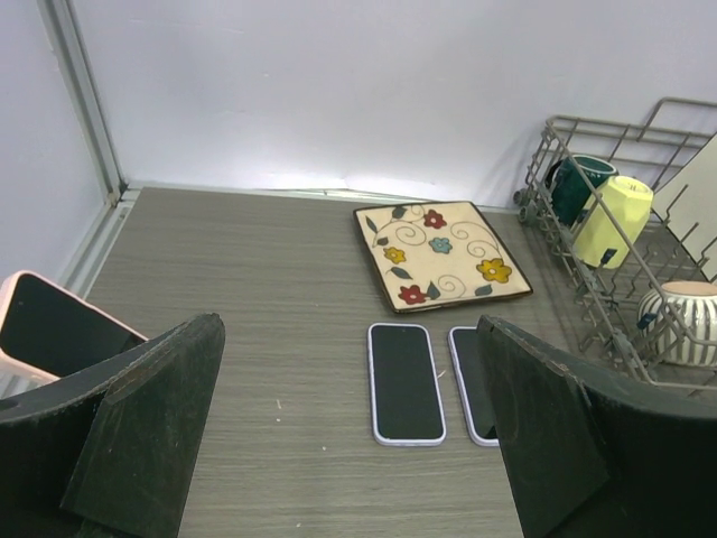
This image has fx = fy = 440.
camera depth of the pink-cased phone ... 26.5 centimeters
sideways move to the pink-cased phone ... 20.8 centimeters left
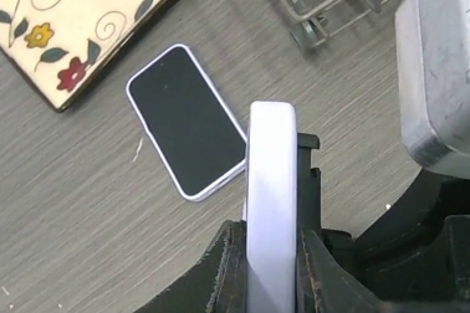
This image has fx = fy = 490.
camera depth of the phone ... 43.5 centimeters
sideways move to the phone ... 7.0 centimeters left
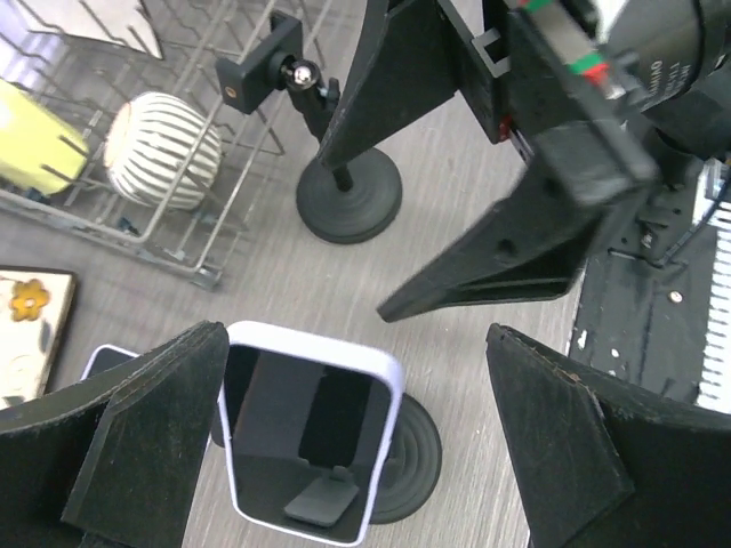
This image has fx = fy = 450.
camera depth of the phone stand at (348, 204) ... 44.8 centimeters
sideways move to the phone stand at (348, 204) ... 1.2 centimeters left
